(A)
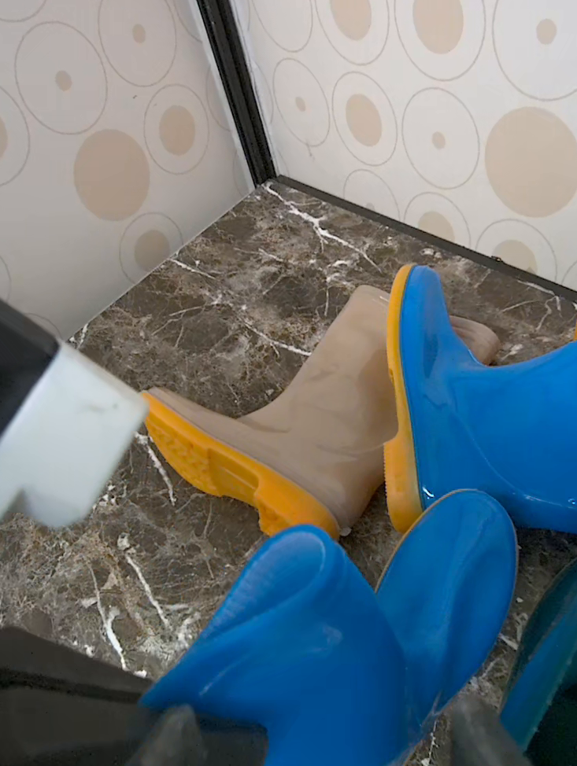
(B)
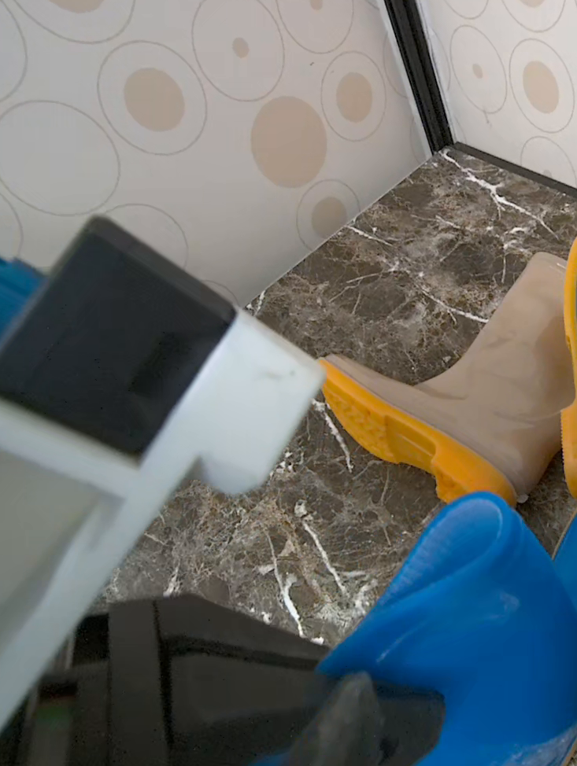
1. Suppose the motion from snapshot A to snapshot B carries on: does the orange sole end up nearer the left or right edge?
right
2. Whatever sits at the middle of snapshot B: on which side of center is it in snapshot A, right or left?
left
